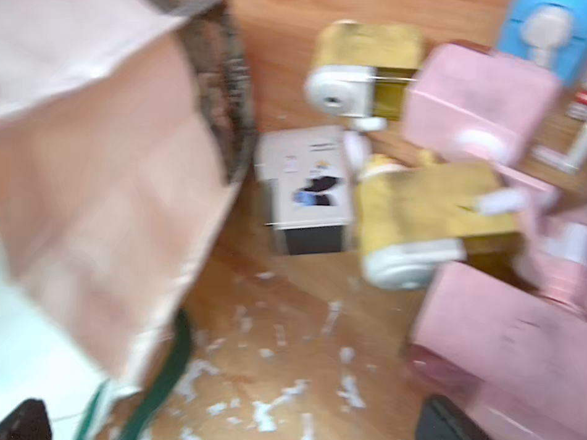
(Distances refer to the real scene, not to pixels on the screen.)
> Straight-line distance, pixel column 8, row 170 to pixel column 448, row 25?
About 0.390 m.
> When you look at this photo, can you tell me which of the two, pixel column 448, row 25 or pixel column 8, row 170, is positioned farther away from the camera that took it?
It's pixel column 448, row 25.
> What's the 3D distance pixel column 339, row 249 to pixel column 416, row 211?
Estimated: 0.061 m.
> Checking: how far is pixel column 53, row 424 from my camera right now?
The depth is 0.260 m.
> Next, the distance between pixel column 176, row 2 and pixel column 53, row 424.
It's about 0.262 m.
